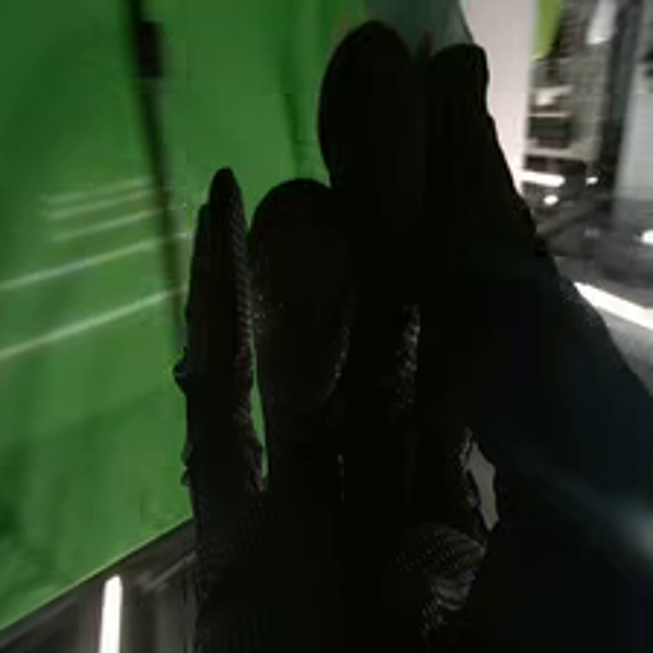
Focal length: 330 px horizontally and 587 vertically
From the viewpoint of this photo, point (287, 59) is 123.4 cm away.
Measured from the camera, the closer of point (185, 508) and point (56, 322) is point (56, 322).
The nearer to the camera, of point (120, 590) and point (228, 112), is point (228, 112).
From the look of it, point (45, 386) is 102.2 cm from the camera.
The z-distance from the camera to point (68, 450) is 109.0 cm.
